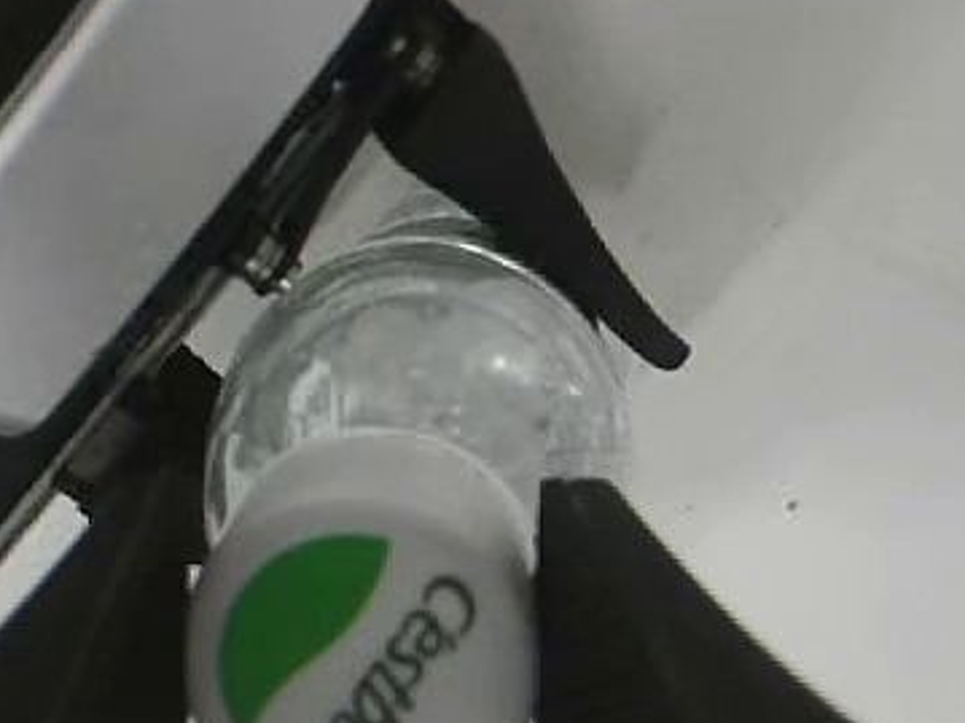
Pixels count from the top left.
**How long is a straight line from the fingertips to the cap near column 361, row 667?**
Around 0.7in.

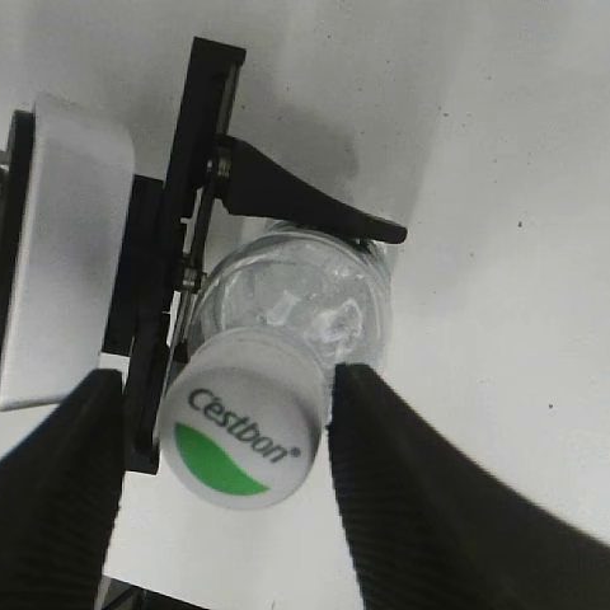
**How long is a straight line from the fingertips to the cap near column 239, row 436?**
Around 0.3in.

